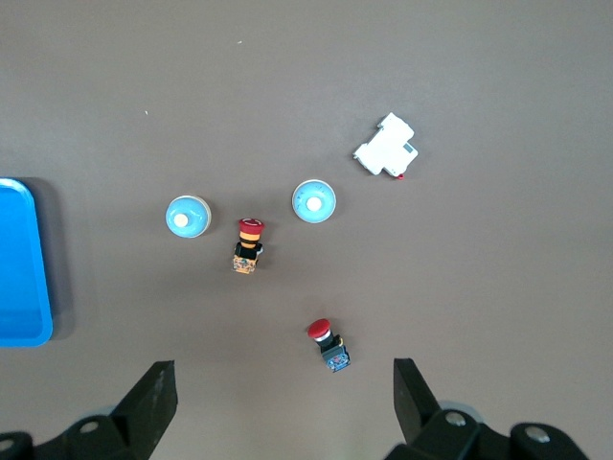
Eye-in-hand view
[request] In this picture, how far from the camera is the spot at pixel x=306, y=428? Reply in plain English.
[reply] I'd say 633 mm.
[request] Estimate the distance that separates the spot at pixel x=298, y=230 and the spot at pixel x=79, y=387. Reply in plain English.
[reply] Straight line: 463 mm.
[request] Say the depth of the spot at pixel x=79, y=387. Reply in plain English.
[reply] 625 mm.
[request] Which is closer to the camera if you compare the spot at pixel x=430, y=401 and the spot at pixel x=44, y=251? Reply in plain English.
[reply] I'd say the spot at pixel x=430, y=401.
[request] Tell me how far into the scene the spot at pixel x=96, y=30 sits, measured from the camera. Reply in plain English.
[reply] Approximately 513 mm.
